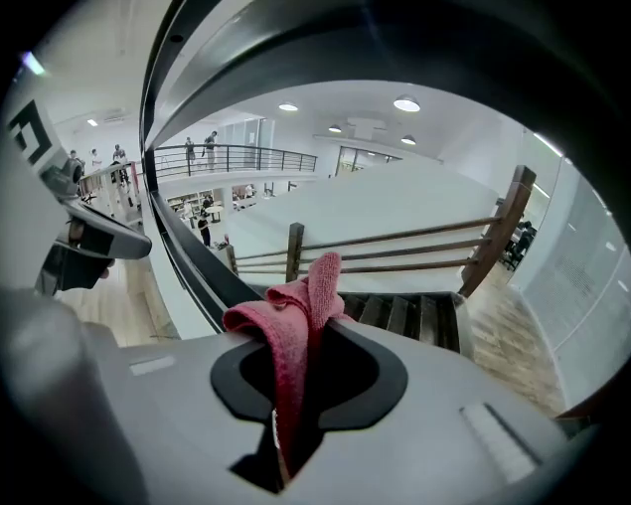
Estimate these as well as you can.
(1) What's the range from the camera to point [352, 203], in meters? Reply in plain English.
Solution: I'd estimate 1.34 m.
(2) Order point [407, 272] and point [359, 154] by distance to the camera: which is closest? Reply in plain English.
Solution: It looks like point [407, 272] is nearer.
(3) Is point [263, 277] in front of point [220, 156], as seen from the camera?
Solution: yes
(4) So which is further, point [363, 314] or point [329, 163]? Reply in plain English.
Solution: Point [329, 163] is more distant.
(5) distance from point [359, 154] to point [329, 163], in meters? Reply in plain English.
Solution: About 1.46 m, straight-line.
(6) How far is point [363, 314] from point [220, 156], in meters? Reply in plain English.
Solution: About 5.36 m apart.
